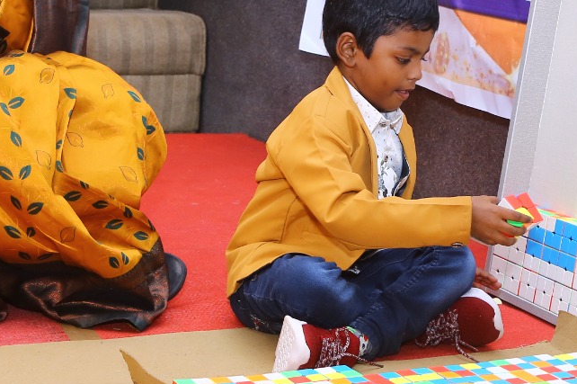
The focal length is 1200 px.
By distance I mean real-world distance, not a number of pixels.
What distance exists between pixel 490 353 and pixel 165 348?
1.76 ft

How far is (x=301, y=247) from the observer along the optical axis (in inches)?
78.5

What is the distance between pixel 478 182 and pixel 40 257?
107cm

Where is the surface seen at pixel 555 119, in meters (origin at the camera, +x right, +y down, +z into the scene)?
(0.50, -0.14, 2.25)

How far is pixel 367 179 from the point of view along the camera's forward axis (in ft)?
6.46

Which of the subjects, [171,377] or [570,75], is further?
[570,75]

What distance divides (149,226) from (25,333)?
29 cm

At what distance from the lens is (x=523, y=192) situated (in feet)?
7.63

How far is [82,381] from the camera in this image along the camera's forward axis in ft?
5.92

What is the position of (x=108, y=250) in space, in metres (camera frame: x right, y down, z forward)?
(-0.31, 0.10, 2.04)

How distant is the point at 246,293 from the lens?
2035 mm

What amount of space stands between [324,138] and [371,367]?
37 cm

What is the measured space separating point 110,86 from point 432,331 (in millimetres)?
734

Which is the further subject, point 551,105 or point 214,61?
point 214,61

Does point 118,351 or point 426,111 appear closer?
point 118,351

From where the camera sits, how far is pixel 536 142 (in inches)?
90.5

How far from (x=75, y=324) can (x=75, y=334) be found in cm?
5

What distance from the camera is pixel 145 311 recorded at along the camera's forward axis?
2.12m

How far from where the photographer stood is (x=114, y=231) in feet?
7.00

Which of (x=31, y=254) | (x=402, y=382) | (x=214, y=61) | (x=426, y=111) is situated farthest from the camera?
(x=214, y=61)

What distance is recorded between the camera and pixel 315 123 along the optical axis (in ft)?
6.25

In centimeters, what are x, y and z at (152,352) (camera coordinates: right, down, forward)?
(-22, 26, 197)

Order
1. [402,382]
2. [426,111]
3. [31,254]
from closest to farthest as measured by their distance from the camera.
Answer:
1. [402,382]
2. [31,254]
3. [426,111]
